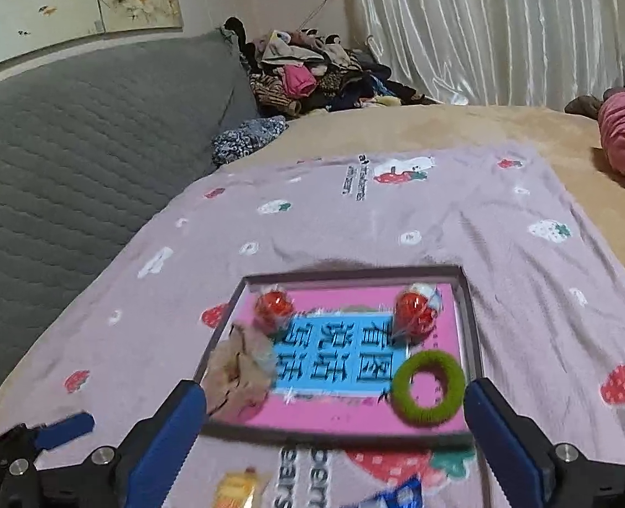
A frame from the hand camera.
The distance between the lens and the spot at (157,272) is 607 millimetres.
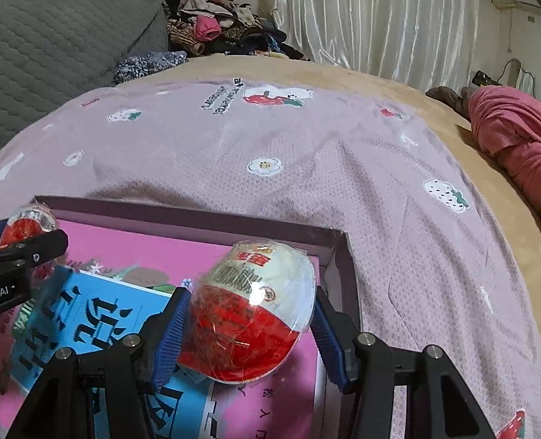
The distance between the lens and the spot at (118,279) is 156 millimetres.
